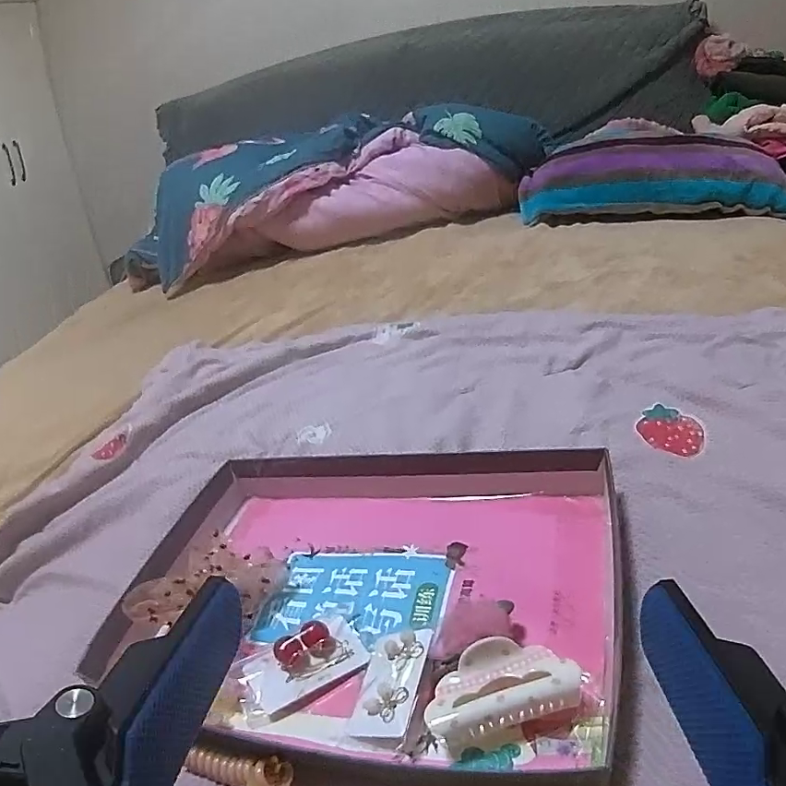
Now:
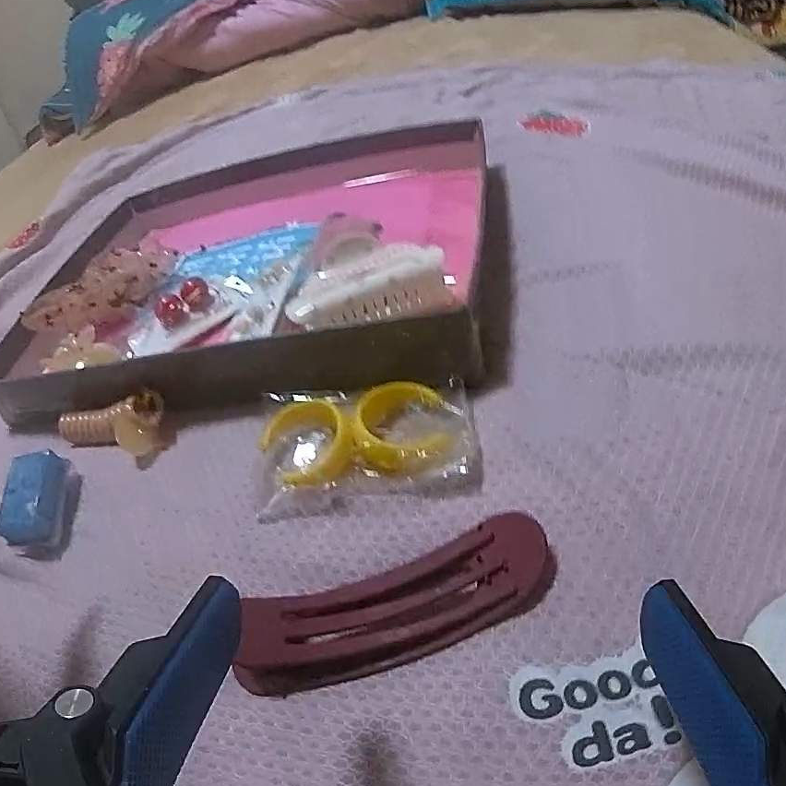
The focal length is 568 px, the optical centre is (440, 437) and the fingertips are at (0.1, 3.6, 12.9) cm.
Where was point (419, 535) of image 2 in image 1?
out of view
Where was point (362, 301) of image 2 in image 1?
[501, 715]
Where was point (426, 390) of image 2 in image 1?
out of view
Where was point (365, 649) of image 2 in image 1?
out of view
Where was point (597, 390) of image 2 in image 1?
out of view
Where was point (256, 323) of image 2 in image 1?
[387, 707]
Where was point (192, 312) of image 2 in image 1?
[313, 658]
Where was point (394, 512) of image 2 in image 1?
out of view
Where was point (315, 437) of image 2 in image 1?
out of view
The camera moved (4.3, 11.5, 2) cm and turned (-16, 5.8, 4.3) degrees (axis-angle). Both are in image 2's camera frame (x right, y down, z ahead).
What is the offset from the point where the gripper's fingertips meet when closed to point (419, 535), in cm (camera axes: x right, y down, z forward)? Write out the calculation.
In image 1: out of view, so can't triangulate
Depth by eye ≈ 18.7 cm
Right of the camera = (x − centre x) × depth ÷ focal length = (419 − 440) × 18.7 ÷ 568 = -0.7 cm
Down from the camera = (y − centre y) × depth ÷ focal length = (535 − 437) × 18.7 ÷ 568 = 3.2 cm
From the fingertips = (right, down, depth) − fingertips = (-0.7, 3.2, 18.7) − (0.1, 3.6, 12.9) = (-0.8, -0.4, 5.8) cm
Between the fingers? no
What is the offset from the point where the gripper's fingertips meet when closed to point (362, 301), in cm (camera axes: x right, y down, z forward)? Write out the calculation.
In image 1: (501, 715)
Lens distortion: too large to triangulate
Depth by eye ≈ 24.4 cm
Right of the camera ≈ -3.5 cm
Down from the camera ≈ -6.0 cm
From the fingertips = (right, down, depth) − fingertips = (-3.5, -6.0, 24.4) − (0.1, 3.6, 12.9) = (-3.6, -9.6, 11.5) cm
Between the fingers? no
